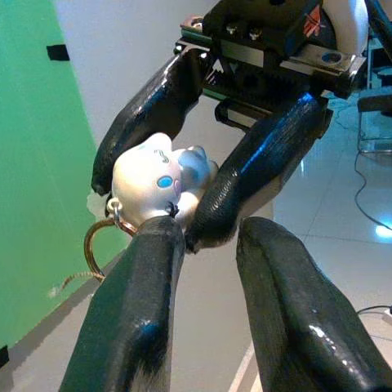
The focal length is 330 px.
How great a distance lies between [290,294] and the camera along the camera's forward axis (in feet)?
0.208

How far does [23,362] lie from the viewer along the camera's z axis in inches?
13.69

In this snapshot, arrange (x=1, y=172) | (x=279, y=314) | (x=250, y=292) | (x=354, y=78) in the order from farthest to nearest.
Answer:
(x=1, y=172), (x=354, y=78), (x=250, y=292), (x=279, y=314)

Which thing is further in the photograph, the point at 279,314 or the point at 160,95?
the point at 160,95

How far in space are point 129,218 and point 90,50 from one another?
14.40 inches

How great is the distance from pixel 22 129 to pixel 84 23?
0.167 meters

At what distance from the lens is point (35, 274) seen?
34.8cm

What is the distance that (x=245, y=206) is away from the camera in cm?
11.3

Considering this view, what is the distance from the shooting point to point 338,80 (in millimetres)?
121

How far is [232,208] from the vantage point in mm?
109

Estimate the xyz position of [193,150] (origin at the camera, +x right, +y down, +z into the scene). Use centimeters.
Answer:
(-0.1, -1.8, 13.1)

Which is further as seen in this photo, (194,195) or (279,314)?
(194,195)

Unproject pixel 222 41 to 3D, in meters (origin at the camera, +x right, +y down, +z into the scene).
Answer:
(0.011, -0.063, 0.135)

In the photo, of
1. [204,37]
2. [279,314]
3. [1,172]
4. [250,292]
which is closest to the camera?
[279,314]

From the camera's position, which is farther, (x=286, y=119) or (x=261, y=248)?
(x=286, y=119)

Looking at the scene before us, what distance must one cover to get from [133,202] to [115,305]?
0.195ft

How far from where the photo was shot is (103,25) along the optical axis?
430mm

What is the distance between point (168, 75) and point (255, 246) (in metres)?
0.093

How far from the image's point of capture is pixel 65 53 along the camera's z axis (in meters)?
0.370

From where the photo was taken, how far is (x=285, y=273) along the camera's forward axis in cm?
6.8

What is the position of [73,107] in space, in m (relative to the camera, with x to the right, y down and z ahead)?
(-0.144, -0.104, 0.383)

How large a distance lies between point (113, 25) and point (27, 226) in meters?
0.290

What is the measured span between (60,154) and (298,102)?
0.312m
